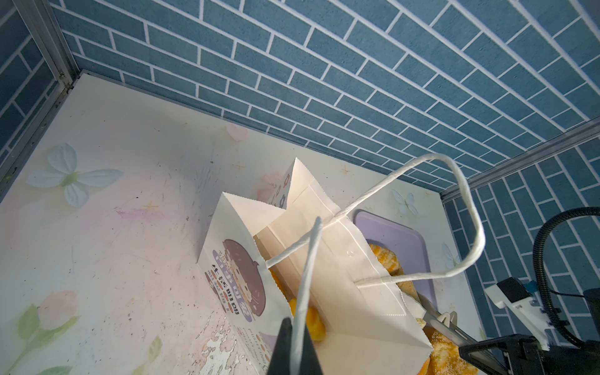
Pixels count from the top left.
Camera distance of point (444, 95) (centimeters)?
Somewhere near 52 centimeters.

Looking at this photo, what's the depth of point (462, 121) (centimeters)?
About 58 centimeters from the camera.

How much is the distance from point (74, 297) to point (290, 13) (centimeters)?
Roughly 55 centimeters.

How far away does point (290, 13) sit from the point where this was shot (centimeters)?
38 centimeters.

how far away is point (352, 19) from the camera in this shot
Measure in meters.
Depth: 0.39 meters.

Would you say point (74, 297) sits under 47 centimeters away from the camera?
Yes.

